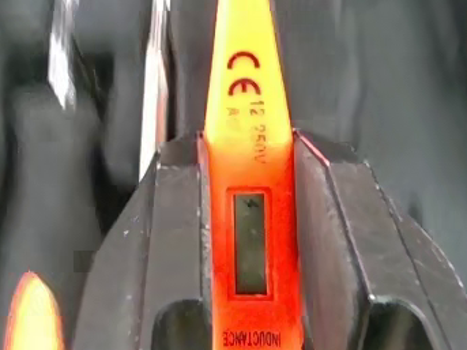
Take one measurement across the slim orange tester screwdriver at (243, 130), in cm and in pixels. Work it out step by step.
Real span ≈ 1.5 cm
Opposite edges: (203, 131), (291, 129)
Span in pixels = sqrt((291 - 203)^2 + (131 - 129)^2) = 88 px
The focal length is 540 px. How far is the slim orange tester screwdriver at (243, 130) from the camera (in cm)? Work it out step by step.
Depth = focal length * real span / span in pixels = 540 * 1.5 / 88 = 9.2 cm
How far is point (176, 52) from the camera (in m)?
0.12
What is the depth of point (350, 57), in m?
0.12
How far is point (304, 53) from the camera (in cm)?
11.7
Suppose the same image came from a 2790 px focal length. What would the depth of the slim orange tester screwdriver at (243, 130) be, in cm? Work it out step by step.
Depth = focal length * real span / span in pixels = 2790 * 1.5 / 88 = 47.6 cm
